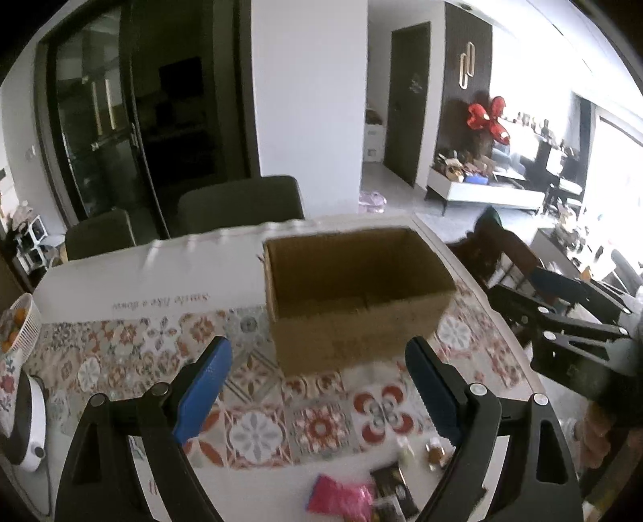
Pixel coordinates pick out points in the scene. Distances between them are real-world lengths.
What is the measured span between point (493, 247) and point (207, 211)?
2.789 feet

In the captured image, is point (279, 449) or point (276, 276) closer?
point (279, 449)

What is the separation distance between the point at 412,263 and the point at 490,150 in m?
2.695

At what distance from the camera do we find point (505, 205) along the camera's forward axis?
2238 mm

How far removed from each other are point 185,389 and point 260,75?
1.344m

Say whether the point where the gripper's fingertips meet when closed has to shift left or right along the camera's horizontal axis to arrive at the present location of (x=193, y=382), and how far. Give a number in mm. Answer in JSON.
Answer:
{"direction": "left", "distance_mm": 41}

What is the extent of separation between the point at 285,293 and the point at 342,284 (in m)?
0.098

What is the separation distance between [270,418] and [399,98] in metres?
3.480

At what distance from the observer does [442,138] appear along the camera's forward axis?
201.7 cm

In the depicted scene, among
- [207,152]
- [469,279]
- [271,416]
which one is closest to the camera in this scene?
[271,416]

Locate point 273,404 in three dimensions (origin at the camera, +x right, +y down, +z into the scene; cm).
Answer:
(-6.4, 18.8, 31.5)

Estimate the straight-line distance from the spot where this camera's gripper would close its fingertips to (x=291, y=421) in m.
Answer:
0.241

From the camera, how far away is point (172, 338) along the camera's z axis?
1.277ft

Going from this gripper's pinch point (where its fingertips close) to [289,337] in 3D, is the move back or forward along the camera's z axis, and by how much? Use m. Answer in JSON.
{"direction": "forward", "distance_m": 0.134}

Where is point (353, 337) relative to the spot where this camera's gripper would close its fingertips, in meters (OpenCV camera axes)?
(0.042, 0.043, 0.159)

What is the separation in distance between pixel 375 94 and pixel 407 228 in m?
3.745

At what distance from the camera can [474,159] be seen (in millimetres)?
2066

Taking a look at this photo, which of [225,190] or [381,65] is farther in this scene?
[381,65]

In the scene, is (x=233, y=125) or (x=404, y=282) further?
(x=233, y=125)

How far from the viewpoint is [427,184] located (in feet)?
7.637

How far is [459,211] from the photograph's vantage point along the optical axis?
230.6cm

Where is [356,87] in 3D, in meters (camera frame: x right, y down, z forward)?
(0.201, -0.995, 1.038)

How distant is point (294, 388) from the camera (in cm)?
33.4

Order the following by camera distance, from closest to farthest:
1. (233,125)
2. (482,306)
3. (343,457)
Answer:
(343,457), (482,306), (233,125)

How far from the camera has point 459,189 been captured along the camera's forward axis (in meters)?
1.982

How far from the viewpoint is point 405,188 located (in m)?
2.685

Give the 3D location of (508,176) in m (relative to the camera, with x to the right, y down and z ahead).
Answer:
(2.395, -1.223, 2.245)
